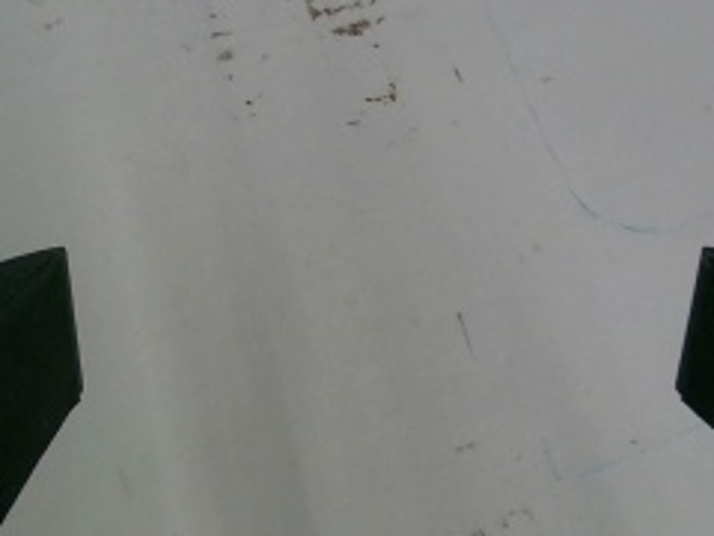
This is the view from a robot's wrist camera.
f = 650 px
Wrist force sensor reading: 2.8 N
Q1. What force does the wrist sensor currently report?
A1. 2.8 N

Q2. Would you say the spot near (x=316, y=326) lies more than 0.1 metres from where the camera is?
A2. yep

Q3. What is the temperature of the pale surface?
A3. It cannot be determined from the photo.

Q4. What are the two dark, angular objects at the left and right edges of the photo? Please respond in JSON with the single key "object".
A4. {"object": "gripper fingers"}

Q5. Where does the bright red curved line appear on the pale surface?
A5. The curved line is on the right side of the surface, but it is faint blue rather than bright red.

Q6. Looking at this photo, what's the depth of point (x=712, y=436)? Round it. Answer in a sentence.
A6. From where the picture was taken, point (x=712, y=436) is about 0.25 metres away.

